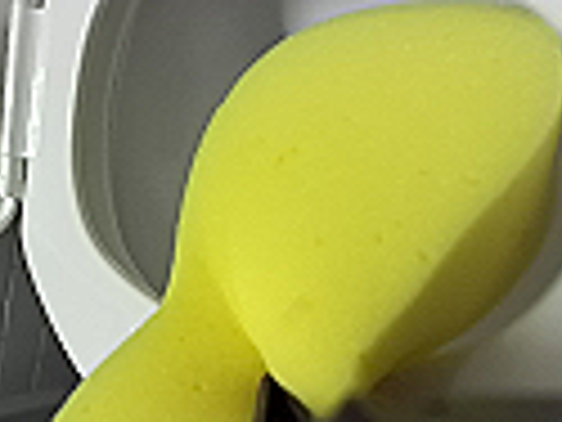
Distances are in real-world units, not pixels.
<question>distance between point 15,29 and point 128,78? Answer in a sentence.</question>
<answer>They're about 101 millimetres apart.</answer>
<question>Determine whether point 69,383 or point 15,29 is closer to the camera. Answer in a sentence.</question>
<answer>That would be point 15,29.</answer>
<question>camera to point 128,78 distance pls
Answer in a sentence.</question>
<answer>Its depth is about 321 millimetres.</answer>
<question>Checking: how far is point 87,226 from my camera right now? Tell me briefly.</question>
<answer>About 290 millimetres.</answer>
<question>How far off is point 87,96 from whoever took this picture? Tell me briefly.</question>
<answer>Looks like 303 millimetres.</answer>
